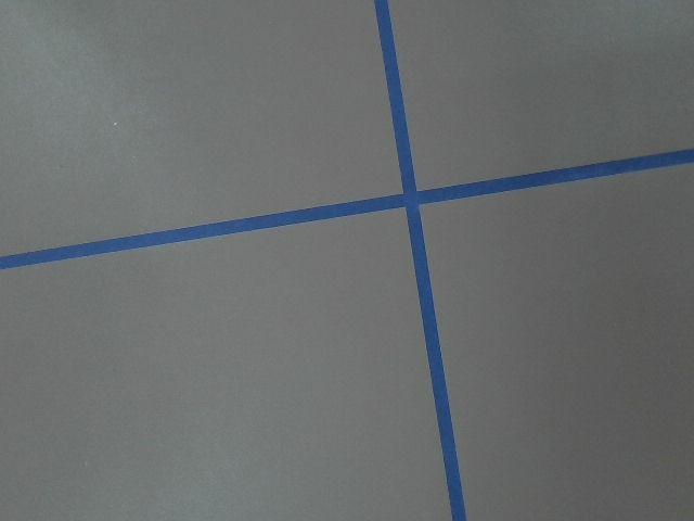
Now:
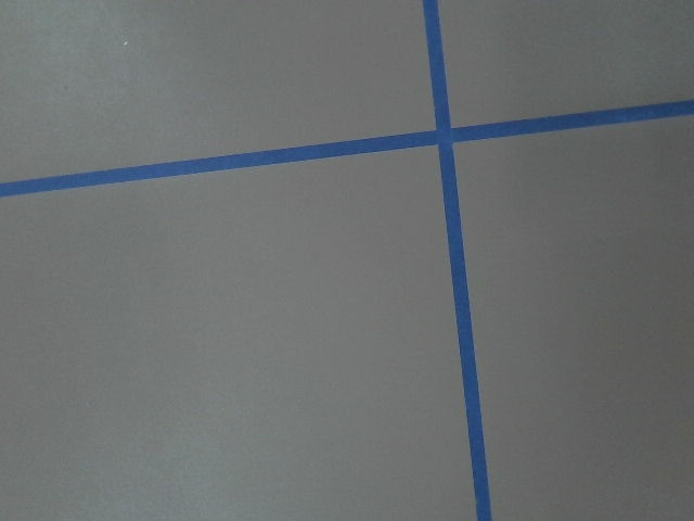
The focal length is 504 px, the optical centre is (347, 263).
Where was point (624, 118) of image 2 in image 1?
[575, 177]
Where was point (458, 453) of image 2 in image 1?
[438, 496]
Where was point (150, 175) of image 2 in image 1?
[140, 244]
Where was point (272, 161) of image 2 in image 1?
[253, 227]
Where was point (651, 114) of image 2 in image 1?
[600, 172]
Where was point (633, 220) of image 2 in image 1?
[590, 270]
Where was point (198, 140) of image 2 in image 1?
[185, 210]
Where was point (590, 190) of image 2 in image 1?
[548, 244]
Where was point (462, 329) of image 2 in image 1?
[436, 378]
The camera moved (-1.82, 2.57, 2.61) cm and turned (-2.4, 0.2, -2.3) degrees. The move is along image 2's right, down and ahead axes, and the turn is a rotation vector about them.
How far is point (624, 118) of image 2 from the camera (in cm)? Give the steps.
Same point in image 1: (575, 177)
Lens distortion: small
Without the rotation = (575, 177) rotated by (2.4, -0.2, 2.3) degrees = (578, 165)
Parallax in y = 165 - 118 = 47 px
Pixels from centre = 165 - 263 = -98 px
Depth = (focal length · move down - pixels from centre · move ahead) / parallax = (504 · 2.57 - (-98) · 2.61) / 47 = (1295.28 - (-255.78)) / 47 = 1551.06 / 47 = 33.0 cm
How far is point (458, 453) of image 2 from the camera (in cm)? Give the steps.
Same point in image 1: (438, 496)
Lens distortion: small
Without the rotation = (438, 496) rotated by (2.4, -0.2, 2.3) degrees = (426, 474)
Parallax in x = 426 - 458 = -32 px
Pixels from centre = 426 - 347 = 79 px
Depth = (focal length · move right - pixels from centre · move ahead) / parallax = (504 · (-1.82) - 79 · 2.61) / (-32) = (-917.28 - 206.19) / (-32) = -1123.47 / (-32) = 35.1 cm
